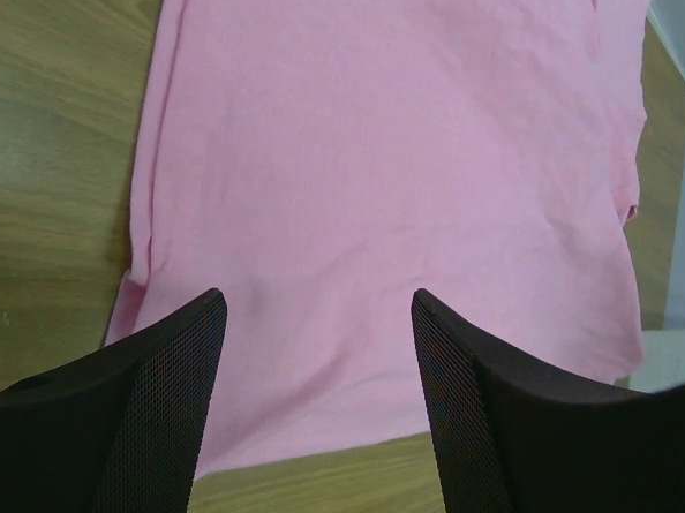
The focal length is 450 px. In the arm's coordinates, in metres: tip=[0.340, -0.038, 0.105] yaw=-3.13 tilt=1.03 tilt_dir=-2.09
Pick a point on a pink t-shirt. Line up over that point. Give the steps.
Pink t-shirt: pixel (369, 131)
Going straight down, the gripper lands at: (202, 275)
Error right in the picture ≈ 0.111 m
Error up in the picture ≈ 0.083 m
Picture right, in the arm's axes = (cos(yaw), sin(yaw)) = (cos(-3.13), sin(-3.13)) = (-1.000, -0.012)
Picture up, in the arm's axes = (-sin(yaw), cos(yaw)) = (0.012, -1.000)
Move = error right × picture right + error up × picture up = 0.111 × (-1.000, -0.012) + 0.083 × (0.012, -1.000) = (-0.110, -0.084) m
Goal = tip + move = (0.340, -0.038) + (-0.110, -0.084) = (0.230, -0.122) m
Length of the move = √((-0.110)² + (-0.084)²) = 0.138 m
Already lined up (within 0.02 m)? 0.138 ≥ 0.02, so no
